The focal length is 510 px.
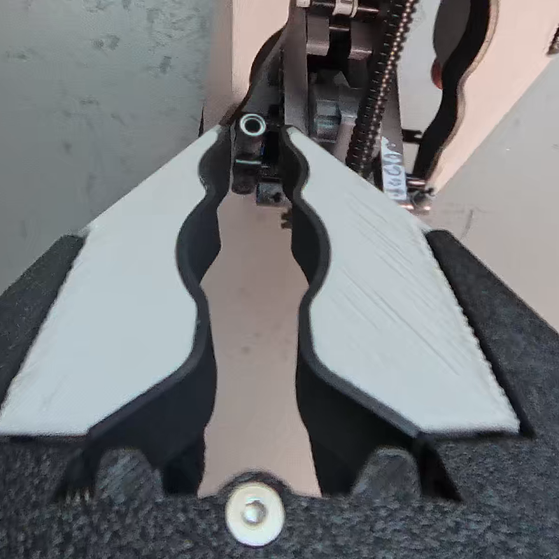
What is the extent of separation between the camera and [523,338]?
80mm

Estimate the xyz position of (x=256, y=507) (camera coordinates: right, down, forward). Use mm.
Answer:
(-3, 23, 59)

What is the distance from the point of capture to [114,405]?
0.069 meters

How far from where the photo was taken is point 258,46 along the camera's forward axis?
13.7cm

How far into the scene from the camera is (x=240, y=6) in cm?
13.0

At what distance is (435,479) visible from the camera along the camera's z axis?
2.68 inches

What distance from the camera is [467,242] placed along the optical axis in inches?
8.89

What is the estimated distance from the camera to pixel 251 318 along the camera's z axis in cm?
20.5

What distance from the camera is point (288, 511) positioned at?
0.058m

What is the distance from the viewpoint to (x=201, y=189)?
0.343 ft
